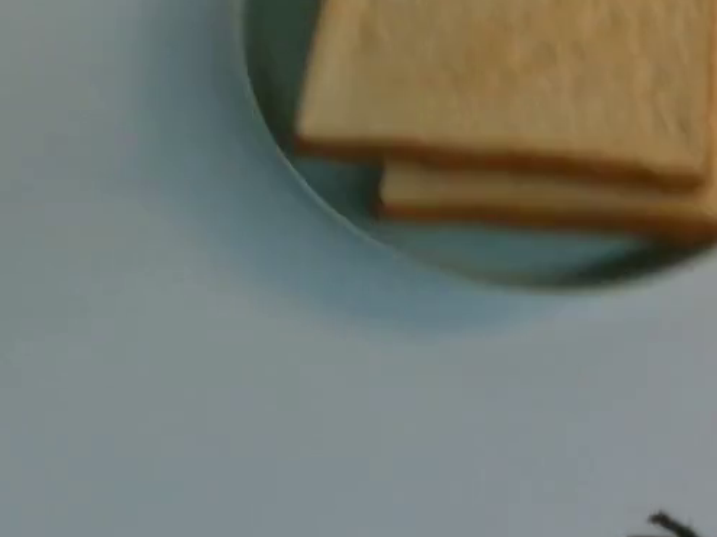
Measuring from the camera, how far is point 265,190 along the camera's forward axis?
37.0 cm

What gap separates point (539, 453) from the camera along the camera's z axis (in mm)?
364

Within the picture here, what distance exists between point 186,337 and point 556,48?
0.429 feet

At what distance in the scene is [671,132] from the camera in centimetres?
36.7

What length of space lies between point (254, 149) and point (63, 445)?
102 millimetres

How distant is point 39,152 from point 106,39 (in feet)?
0.136

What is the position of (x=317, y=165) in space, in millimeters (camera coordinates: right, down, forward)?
(-12, -29, 371)

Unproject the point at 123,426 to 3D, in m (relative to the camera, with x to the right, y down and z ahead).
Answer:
(-0.061, 0.042, 0.339)

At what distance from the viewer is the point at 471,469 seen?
35.8 cm

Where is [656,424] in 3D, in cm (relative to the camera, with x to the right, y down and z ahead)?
(8.2, 4.4, 37.6)

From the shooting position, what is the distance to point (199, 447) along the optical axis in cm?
34.2

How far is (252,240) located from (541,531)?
0.362 ft

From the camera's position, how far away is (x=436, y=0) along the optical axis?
0.377 metres

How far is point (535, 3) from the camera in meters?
0.382

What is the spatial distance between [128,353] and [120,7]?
0.107 m

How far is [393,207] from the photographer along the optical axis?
366 millimetres

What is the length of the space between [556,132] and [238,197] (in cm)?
8.8

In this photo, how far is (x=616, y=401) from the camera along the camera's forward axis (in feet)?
1.232
